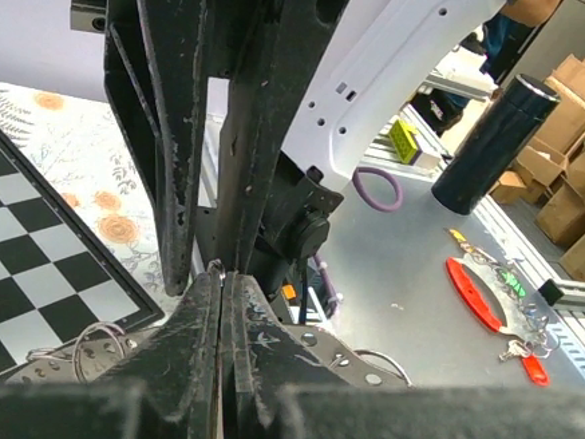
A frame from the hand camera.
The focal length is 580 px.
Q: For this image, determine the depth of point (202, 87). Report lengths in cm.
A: Roughly 13.8 centimeters from the viewpoint.
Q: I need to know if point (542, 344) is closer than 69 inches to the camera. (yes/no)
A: yes
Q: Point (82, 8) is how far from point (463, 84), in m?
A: Close to 1.401 meters.
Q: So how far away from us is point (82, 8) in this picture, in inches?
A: Looks like 6.8 inches.
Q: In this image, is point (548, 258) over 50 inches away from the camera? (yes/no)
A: yes
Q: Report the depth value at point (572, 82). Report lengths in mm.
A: Close to 3641 millimeters.
